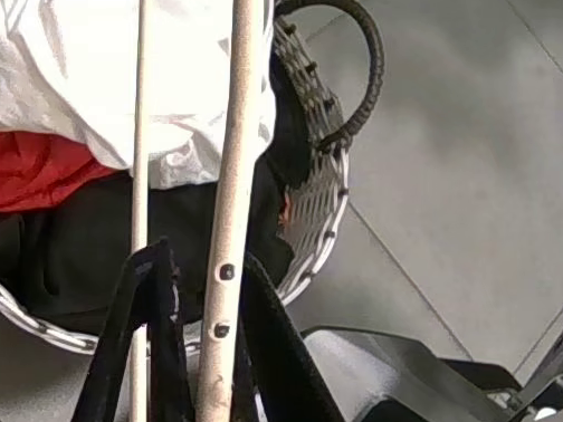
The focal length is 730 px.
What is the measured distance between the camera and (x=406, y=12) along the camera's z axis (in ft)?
4.376

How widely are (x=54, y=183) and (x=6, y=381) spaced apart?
13.87 inches

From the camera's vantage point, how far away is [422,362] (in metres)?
0.781

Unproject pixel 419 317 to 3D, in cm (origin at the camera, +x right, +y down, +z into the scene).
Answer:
(19.6, 16.0, 112.4)

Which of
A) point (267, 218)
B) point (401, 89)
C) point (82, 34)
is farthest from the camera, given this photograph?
point (401, 89)

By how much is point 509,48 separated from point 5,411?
1.103m

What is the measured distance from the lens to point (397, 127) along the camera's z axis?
1231mm

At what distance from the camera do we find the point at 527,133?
1390mm

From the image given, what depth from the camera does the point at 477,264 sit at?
1222 mm

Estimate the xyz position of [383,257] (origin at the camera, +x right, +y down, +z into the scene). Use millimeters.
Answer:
(143, 71, 1127)

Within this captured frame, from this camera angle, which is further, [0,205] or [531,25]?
[531,25]

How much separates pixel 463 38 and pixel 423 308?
516 mm

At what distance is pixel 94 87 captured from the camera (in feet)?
1.520

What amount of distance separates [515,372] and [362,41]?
22.52 inches

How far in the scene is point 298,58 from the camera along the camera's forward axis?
0.688 meters

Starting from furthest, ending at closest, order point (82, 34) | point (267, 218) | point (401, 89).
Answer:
point (401, 89)
point (267, 218)
point (82, 34)

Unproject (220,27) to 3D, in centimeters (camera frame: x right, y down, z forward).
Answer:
(-4.7, -13.3, 54.9)

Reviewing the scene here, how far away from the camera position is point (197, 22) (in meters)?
0.535

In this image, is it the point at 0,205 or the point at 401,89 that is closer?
the point at 0,205

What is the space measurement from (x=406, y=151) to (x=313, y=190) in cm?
57.0

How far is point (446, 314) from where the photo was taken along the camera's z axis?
3.782 feet

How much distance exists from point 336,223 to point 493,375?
338 mm

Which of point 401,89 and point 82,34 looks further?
point 401,89
